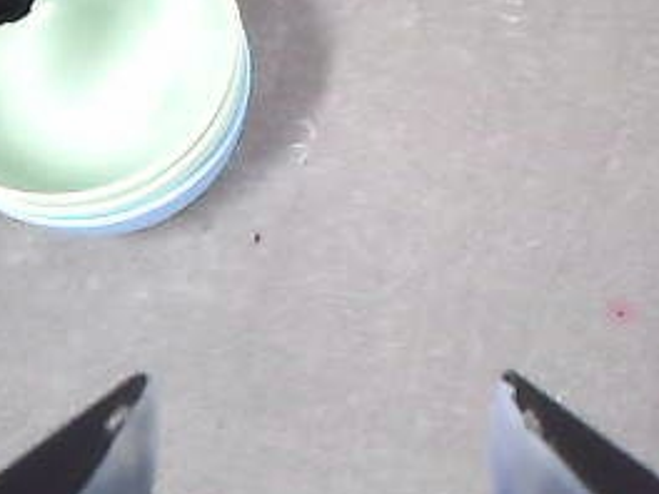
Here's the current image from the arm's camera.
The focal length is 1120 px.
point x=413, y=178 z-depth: 49.7 cm
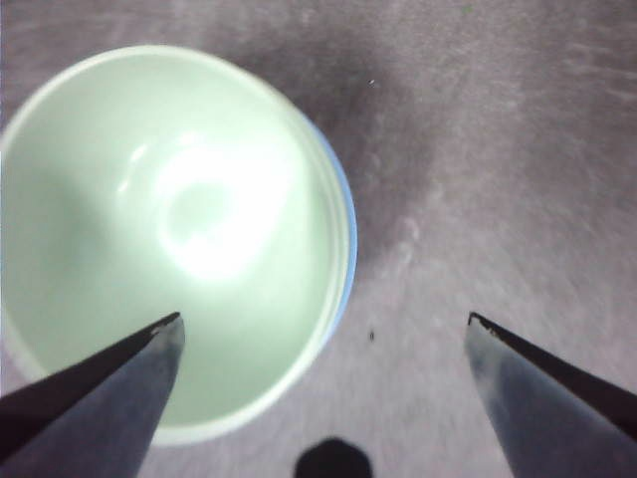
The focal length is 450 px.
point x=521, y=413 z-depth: 10.4 cm
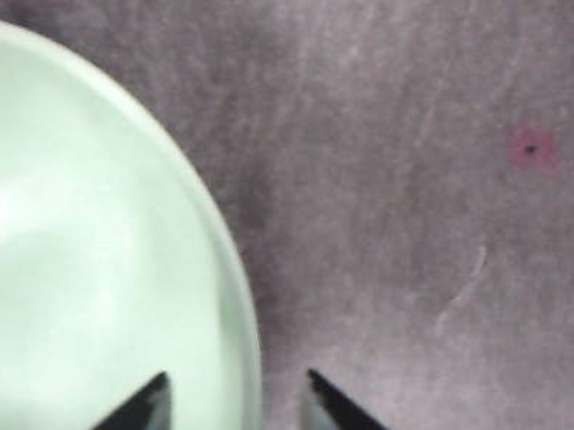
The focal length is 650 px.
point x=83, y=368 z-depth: 16.4 cm
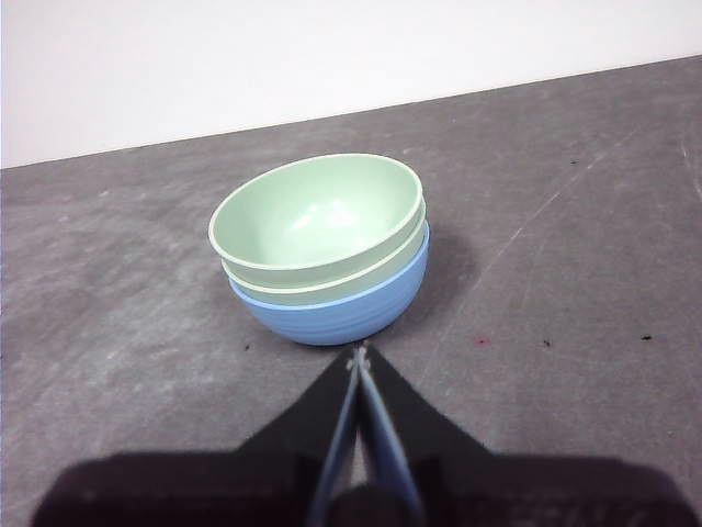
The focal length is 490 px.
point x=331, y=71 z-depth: 72.4 cm
